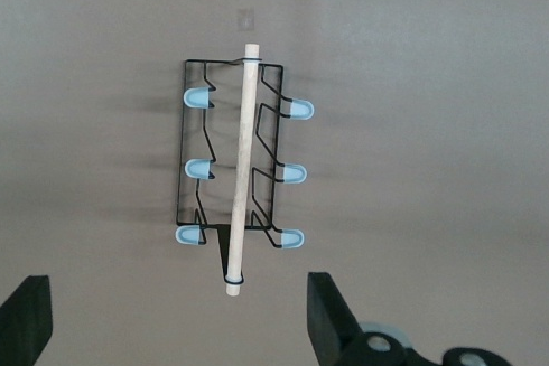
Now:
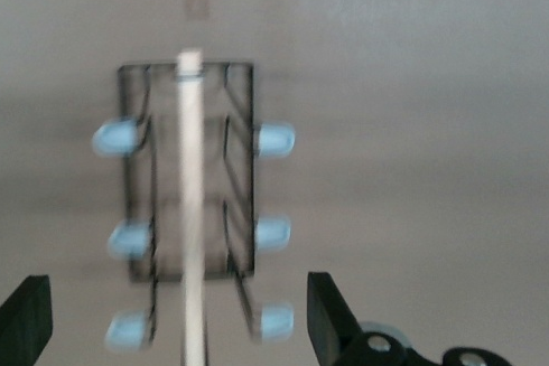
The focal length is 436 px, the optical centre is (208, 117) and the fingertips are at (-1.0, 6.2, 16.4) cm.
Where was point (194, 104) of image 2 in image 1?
[253, 76]
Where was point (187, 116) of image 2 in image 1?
[249, 84]
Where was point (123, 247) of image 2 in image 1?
[193, 175]
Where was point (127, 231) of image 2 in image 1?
[196, 162]
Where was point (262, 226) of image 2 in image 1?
[287, 168]
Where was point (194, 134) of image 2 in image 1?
[252, 99]
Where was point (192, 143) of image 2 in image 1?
[249, 101]
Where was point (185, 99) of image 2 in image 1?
[248, 72]
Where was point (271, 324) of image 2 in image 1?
[288, 238]
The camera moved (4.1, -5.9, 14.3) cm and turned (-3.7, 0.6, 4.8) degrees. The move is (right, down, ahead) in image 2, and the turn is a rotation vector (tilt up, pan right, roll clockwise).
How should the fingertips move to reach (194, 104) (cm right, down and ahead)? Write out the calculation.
In image 1: (253, 76)
Lens distortion: small
With the camera's turn undone = (253, 76) rotated by (3.7, -0.6, -4.8) degrees = (244, 44)
Disparity in y = 44 − 104 = -60 px
Pixels from centre = 44 − 117 = -73 px
Depth = (focal length × move down − pixels from centre × move ahead) ÷ disparity = (436 × (-5.9) − (-73) × 14.3) ÷ (-60) = (-2572.4 − (-1043.9)) ÷ (-60) = -1528.5 ÷ (-60) = 25.5 cm
Right of the camera = (x − centre x) × depth ÷ focal length = (194 − 208) × 25.5 ÷ 436 = -0.8 cm
Down from the camera = (y − centre y) × depth ÷ focal length = (104 − 117) × 25.5 ÷ 436 = -0.8 cm
Offset = (right, down, depth) − fingertips = (-0.8, -0.8, 25.5) − (-1.0, 6.2, 16.4) = (0.2, -7.0, 9.1) cm
If I closed now, would that point be between the fingertips? no
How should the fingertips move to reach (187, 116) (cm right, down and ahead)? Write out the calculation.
In image 1: (249, 84)
Lens distortion: small
With the camera's turn undone = (249, 84) rotated by (3.7, -0.6, -4.8) degrees = (241, 52)
Disparity in y = 52 − 116 = -64 px
Pixels from centre = 52 − 117 = -65 px
Depth = (focal length × move down − pixels from centre × move ahead) ÷ disparity = (436 × (-5.9) − (-65) × 14.3) ÷ (-64) = (-2572.4 − (-929.5)) ÷ (-64) = -1642.9 ÷ (-64) = 25.7 cm
Right of the camera = (x − centre x) × depth ÷ focal length = (187 − 208) × 25.7 ÷ 436 = -1.2 cm
Down from the camera = (y − centre y) × depth ÷ focal length = (116 − 117) × 25.7 ÷ 436 = -0.1 cm
Offset = (right, down, depth) − fingertips = (-1.2, -0.1, 25.7) − (-1.0, 6.2, 16.4) = (-0.2, -6.3, 9.3) cm
If I closed now, would that point be between the fingertips? no
